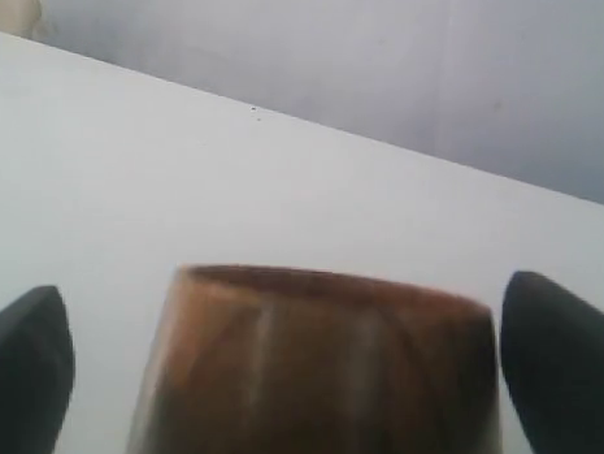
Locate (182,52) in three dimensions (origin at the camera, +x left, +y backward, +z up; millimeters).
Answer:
(89, -463, 129)

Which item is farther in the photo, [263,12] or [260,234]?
[263,12]

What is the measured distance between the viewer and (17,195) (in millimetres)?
301

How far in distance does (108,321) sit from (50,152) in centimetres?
13.6

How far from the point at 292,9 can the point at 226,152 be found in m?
0.121

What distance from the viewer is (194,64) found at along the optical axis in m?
0.463

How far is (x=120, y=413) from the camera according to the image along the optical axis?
0.209m

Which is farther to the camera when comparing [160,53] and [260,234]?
[160,53]

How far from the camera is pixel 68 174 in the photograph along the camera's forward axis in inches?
12.61

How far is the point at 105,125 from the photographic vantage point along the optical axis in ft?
1.195

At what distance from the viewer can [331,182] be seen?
33.3 cm

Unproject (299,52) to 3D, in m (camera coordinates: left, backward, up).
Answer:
(0.002, -0.422, 0.117)

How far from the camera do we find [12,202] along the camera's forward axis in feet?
0.970

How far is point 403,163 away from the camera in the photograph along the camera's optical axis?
13.93 inches

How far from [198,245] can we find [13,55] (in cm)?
24.9

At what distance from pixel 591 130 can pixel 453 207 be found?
0.109 m

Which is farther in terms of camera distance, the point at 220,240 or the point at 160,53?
the point at 160,53

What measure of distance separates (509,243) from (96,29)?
35.9 centimetres

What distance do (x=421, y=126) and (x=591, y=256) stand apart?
14.8cm

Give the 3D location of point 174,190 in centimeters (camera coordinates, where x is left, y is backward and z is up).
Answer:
(6.4, -31.8, 1.8)

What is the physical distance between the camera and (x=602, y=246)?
30.1cm
